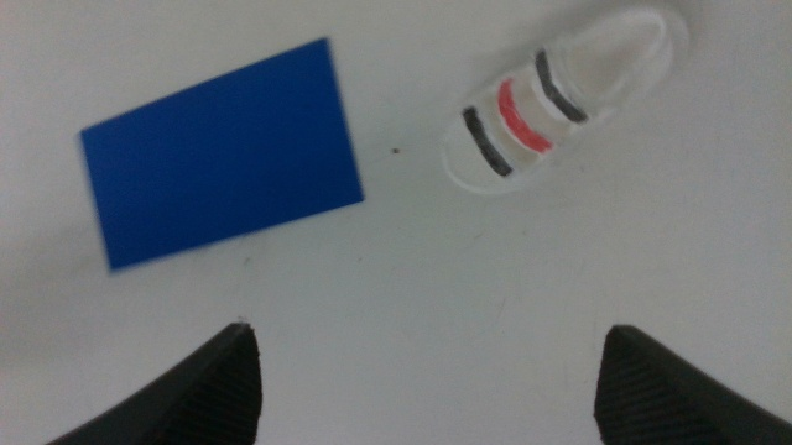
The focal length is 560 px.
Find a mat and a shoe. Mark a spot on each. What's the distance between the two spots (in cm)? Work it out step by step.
Mat: pixel (223, 151), depth ≈ 35.7 cm
Shoe: pixel (558, 100), depth ≈ 24.6 cm
Offset in the image plane ≈ 18.0 cm
Depth offset = 35.7 - 24.6 = 11.1 cm
Total distance = sqrt(offset in the image plane^2 + depth offset^2) = sqrt(18.0^2 + 11.1^2) = 21.1 cm
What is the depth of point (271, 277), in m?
0.350
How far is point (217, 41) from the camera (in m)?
0.355
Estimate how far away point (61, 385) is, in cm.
41.2
